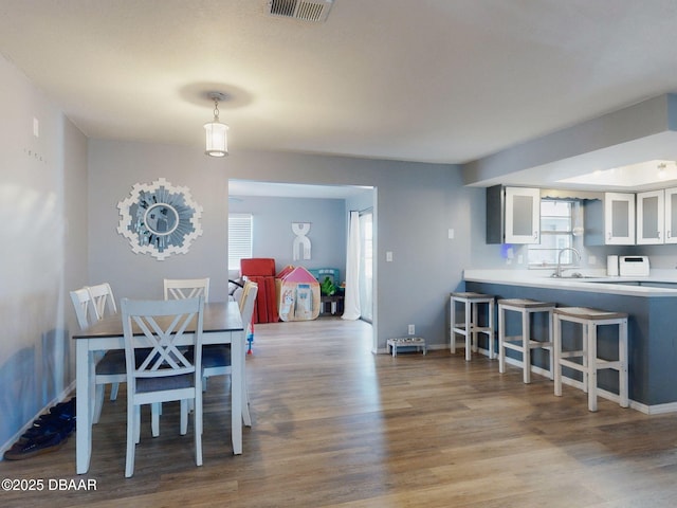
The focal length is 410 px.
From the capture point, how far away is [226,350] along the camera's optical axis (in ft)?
9.07

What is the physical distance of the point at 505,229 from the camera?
5.02 metres

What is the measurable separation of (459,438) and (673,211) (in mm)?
4700

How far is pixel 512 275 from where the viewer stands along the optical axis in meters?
5.23

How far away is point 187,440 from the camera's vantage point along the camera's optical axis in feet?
8.43

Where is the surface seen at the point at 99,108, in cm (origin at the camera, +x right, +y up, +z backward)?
(-184, 112, -318)

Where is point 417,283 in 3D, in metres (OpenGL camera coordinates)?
(0.96, -0.35, -4.99)

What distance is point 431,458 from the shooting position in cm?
233

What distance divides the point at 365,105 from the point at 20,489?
3.08 meters

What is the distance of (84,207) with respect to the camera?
12.7 ft

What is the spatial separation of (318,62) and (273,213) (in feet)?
18.7

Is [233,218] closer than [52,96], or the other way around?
[52,96]

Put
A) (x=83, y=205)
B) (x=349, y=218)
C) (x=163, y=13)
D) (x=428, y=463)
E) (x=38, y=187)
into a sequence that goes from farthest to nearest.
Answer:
(x=349, y=218) → (x=83, y=205) → (x=38, y=187) → (x=428, y=463) → (x=163, y=13)

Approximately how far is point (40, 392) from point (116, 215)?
5.91 feet

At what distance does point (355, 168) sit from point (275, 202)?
11.7 feet

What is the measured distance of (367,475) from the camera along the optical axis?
215 cm

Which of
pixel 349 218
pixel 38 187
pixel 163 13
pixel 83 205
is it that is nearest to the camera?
pixel 163 13

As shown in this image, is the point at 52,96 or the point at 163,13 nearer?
the point at 163,13

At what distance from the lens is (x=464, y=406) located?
123 inches

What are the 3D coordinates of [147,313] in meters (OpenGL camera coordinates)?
(-0.99, -0.31, -2.13)

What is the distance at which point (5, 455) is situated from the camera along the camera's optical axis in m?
2.31

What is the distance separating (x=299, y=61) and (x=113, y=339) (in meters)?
1.88

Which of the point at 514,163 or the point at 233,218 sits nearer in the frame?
the point at 514,163
